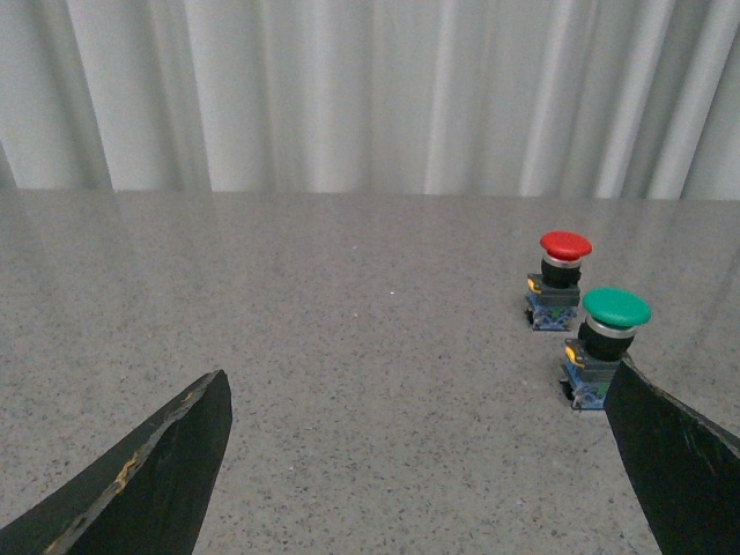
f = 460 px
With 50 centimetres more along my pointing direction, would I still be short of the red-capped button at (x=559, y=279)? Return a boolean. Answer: false
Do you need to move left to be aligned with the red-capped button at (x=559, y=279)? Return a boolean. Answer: false
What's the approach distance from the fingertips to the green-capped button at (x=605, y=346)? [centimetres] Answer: Approximately 14.5 centimetres.
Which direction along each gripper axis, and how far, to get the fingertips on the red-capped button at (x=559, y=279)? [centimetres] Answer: Move 14.0 centimetres right, 10.8 centimetres down and 23.7 centimetres forward.
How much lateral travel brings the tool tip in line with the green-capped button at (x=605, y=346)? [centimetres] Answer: About 13.4 centimetres right.
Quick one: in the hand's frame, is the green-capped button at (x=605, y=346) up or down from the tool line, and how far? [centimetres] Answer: It's 10.2 centimetres down in the gripper's frame.
